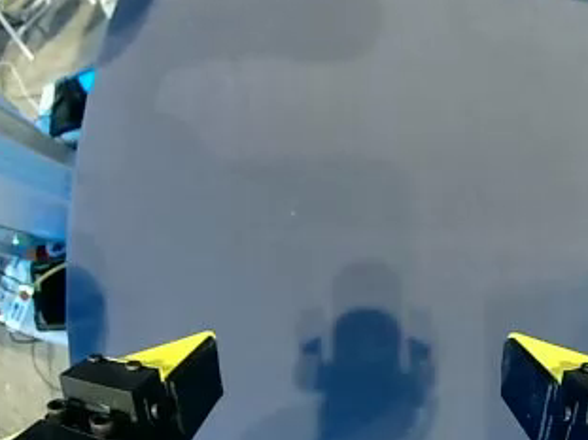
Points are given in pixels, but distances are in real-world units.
* **direct distance the spot at pixel (205,244)–the spot at pixel (522,138):** 14.6 inches
* **distance between the spot at pixel (575,320) and the spot at pixel (473,236):** 6.0 inches
* **the spot at pixel (267,344) camera depth:** 15.7 inches
* **lens-to-spot at pixel (530,329) distance:** 13.8 inches
* **point-to-point distance the spot at pixel (267,344)–the spot at pixel (210,325):** 2.6 inches
* **the spot at pixel (205,244) range from camera:** 16.9 inches
